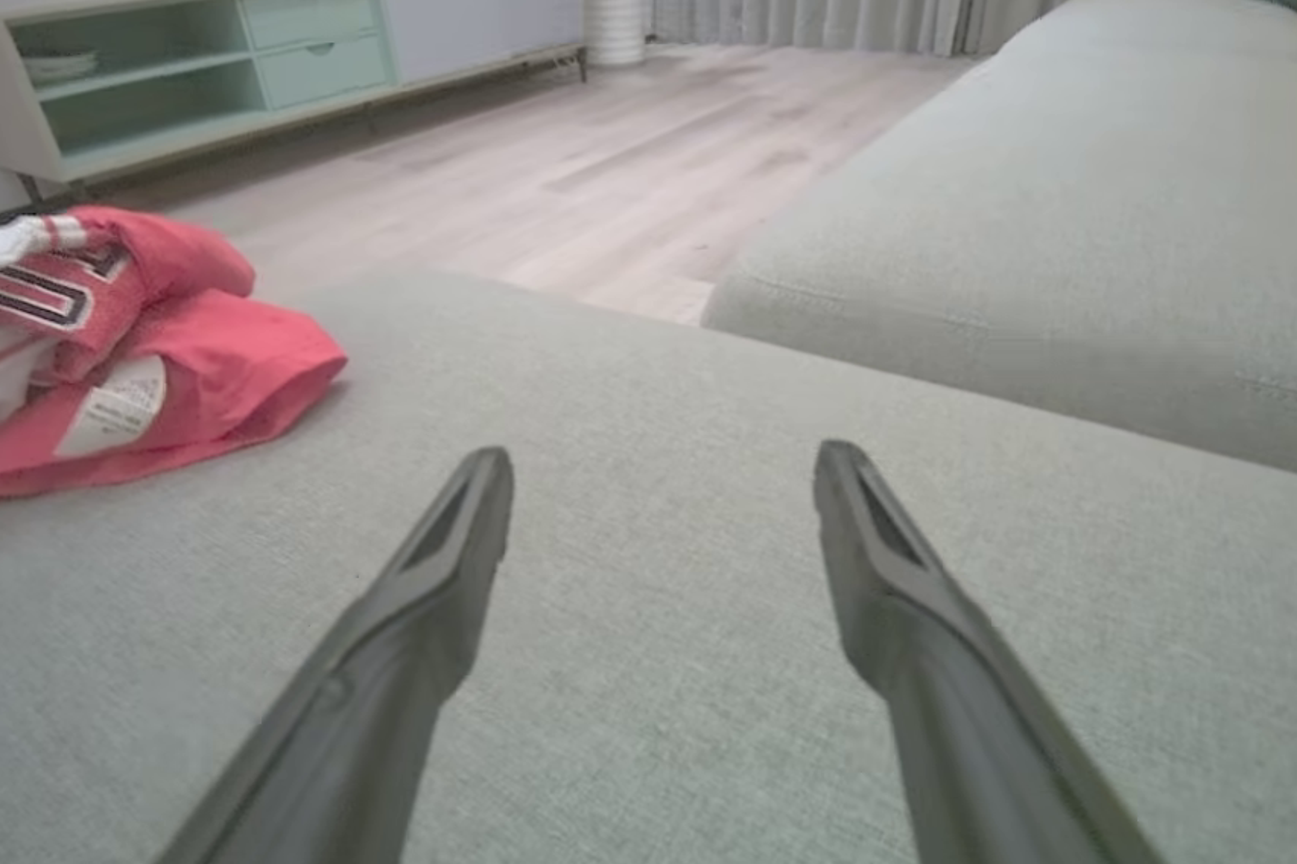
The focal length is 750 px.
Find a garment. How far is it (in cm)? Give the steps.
Position in the image: (38, 356)
Opposite edges: (24, 218), (80, 484)
Apparent size = √((80 − 24)² + (484 − 218)²) = 272 px
Actual size ≈ 11.8 cm
Depth = focal length × actual size / apparent size = 750 × 11.8 / 272 = 32.5 cm
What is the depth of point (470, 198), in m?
1.885
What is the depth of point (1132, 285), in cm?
49.3
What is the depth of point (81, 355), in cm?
32.5
